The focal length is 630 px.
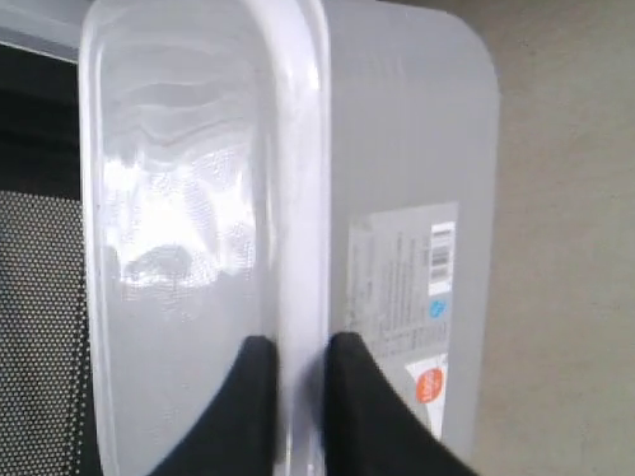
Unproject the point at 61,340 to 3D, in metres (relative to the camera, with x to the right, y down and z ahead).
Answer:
(-0.124, 0.049, 0.304)

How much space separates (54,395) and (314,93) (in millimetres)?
252

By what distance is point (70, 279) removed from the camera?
30.6cm

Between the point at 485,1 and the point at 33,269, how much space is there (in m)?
0.232

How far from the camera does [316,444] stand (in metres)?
0.115

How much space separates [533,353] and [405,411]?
0.136m

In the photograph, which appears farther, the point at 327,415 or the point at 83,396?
the point at 83,396

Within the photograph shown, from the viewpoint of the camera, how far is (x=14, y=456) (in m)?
0.291

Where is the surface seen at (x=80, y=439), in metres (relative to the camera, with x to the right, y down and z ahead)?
(-0.115, 0.098, 0.309)

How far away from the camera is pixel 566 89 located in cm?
21.4

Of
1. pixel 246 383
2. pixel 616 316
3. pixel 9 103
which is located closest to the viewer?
pixel 246 383

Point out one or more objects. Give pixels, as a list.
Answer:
- container (216, 190)

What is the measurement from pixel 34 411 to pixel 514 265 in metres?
0.226

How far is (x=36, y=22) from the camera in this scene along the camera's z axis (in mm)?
274

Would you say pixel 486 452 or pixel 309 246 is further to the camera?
pixel 486 452

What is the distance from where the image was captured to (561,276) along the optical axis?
0.208 m

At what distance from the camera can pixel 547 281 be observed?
21.1 cm

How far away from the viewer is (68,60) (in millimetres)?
286
